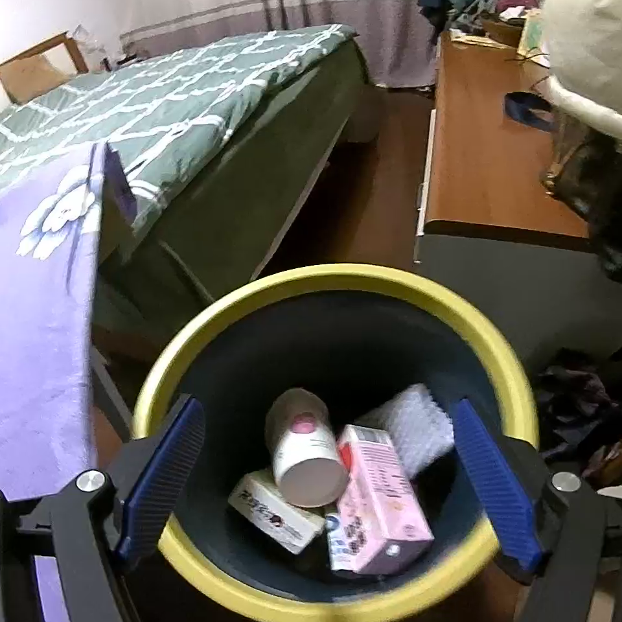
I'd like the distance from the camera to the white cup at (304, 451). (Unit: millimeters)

I'd estimate 285mm.

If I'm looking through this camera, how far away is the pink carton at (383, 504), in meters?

The pink carton at (383, 504) sits about 0.248m away.

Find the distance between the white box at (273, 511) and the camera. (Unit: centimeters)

It's about 27.7cm away.

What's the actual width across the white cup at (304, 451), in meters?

I'd estimate 0.054m.

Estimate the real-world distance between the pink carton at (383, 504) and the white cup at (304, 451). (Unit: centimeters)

I'd say 7.2cm.

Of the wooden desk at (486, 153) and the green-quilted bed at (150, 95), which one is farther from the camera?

The green-quilted bed lies farther out.

